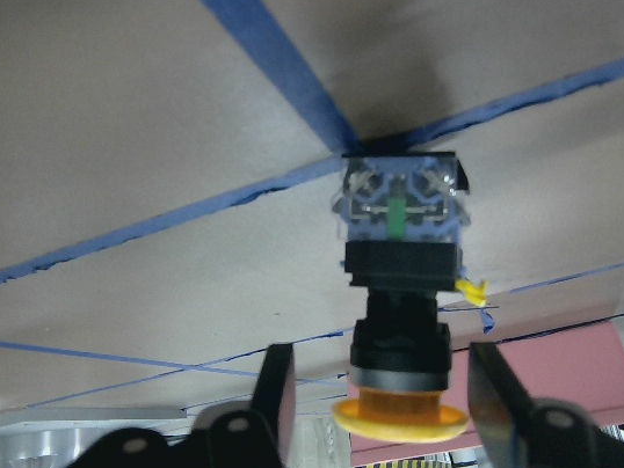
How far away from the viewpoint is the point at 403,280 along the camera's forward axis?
0.494 feet

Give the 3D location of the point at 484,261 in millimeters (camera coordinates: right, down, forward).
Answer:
(95, 15, 294)

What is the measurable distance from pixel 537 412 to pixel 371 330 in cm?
5.8

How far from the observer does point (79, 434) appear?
61.5 cm

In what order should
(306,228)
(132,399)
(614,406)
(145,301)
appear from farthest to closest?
(132,399), (614,406), (145,301), (306,228)

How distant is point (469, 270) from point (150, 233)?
0.184 m

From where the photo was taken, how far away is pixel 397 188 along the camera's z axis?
152 mm

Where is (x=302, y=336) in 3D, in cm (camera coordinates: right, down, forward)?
(-0.7, 7.7, 41.0)

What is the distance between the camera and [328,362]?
0.542 m

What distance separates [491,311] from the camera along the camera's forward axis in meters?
0.426

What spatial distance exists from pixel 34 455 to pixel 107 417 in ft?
0.262

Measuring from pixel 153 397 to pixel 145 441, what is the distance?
52.9 centimetres

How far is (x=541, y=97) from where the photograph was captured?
15.1cm

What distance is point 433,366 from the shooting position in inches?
5.84

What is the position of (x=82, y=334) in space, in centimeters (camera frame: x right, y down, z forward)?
(-13.1, 5.8, 31.9)

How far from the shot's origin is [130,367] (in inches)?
16.71

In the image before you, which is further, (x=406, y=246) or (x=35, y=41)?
(x=406, y=246)

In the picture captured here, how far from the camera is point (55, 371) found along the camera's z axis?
397 millimetres

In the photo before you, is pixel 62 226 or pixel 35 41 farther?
pixel 62 226

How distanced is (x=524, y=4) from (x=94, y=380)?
43.9 cm

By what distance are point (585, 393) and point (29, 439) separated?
0.573 metres

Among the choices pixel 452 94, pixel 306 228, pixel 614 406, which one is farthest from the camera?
pixel 614 406

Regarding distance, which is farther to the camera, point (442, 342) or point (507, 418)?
point (442, 342)
